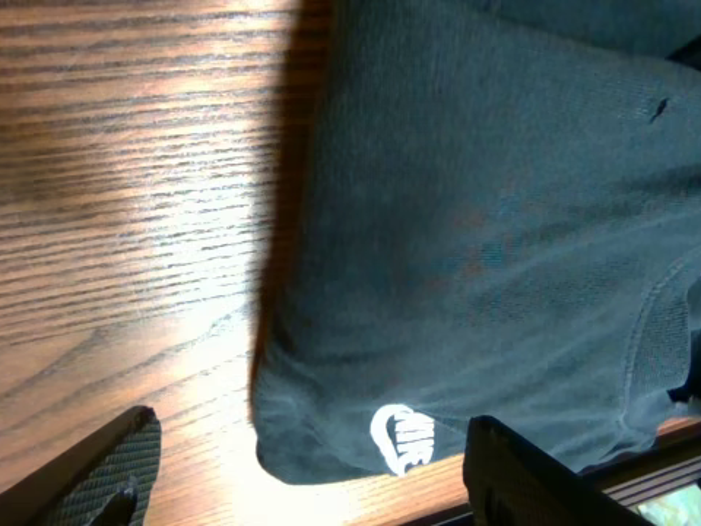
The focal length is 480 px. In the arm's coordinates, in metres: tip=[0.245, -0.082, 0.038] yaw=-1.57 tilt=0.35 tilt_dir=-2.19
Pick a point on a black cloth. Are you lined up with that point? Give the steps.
Black cloth: pixel (542, 173)
Going straight down, the gripper lands at: (261, 277)
Gap right in the picture ≈ 0.071 m
Gap up in the picture ≈ 0.030 m
Picture right, in the arm's axes = (cos(yaw), sin(yaw)) = (cos(-1.57), sin(-1.57)) = (0.001, -1.000)
Picture up, in the arm's axes = (-sin(yaw), cos(yaw)) = (1.000, 0.001)
Move = gap right * picture right + gap up * picture up = 0.071 * (0.001, -1.000) + 0.030 * (1.000, 0.001) = (0.030, -0.071) m
New position = tip + move = (0.245, -0.082) + (0.030, -0.071) = (0.275, -0.153) m
Distance to move = sqrt(0.030^2 + (-0.071)^2) = 0.077 m
Lined up (within 0.02 m)? 0.077 >= 0.02, so no
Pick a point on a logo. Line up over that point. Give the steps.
Logo: pixel (399, 428)
Going straight down, the gripper lands at: (261, 277)
Gap right in the picture ≈ 0.043 m
Gap up in the picture ≈ -0.068 m
Picture right, in the arm's axes = (cos(yaw), sin(yaw)) = (cos(-1.57), sin(-1.57)) = (0.001, -1.000)
Picture up, in the arm's axes = (-sin(yaw), cos(yaw)) = (1.000, 0.001)
Move = gap right * picture right + gap up * picture up = 0.043 * (0.001, -1.000) + (-0.068) * (1.000, 0.001) = (-0.068, -0.043) m
New position = tip + move = (0.245, -0.082) + (-0.068, -0.043) = (0.177, -0.125) m
Distance to move = sqrt((-0.068)^2 + (-0.043)^2) = 0.080 m
Lined up before the move (within 0.02 m)? 0.080 >= 0.02, so no
